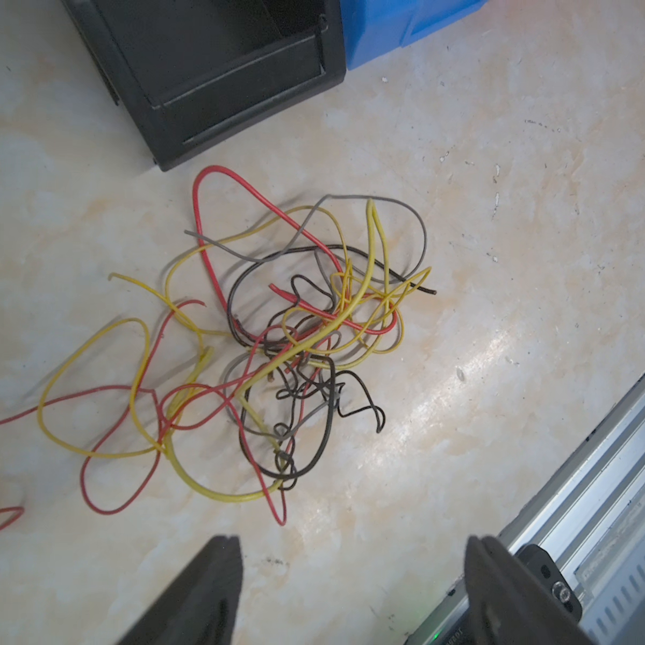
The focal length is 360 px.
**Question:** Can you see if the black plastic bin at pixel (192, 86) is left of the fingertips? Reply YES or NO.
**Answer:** YES.

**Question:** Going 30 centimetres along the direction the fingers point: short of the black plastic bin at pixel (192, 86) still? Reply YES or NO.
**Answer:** NO.

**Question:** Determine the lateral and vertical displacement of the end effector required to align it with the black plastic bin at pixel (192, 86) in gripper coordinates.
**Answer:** Left by 7.2 centimetres and up by 11.2 centimetres.

